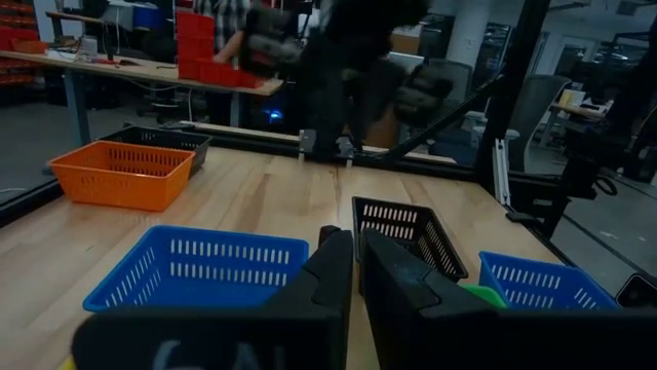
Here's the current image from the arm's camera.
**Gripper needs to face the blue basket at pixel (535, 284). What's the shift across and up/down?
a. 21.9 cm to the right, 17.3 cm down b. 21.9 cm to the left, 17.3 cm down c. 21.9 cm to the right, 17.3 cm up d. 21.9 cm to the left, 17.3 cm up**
a

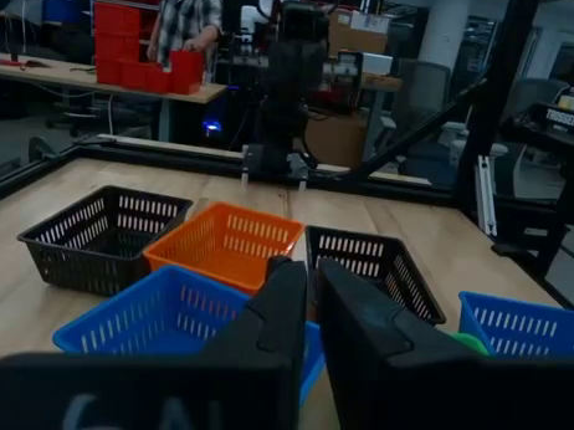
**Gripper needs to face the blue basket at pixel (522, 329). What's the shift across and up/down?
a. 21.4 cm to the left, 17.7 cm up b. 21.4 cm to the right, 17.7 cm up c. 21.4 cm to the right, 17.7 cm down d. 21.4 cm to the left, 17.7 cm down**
c

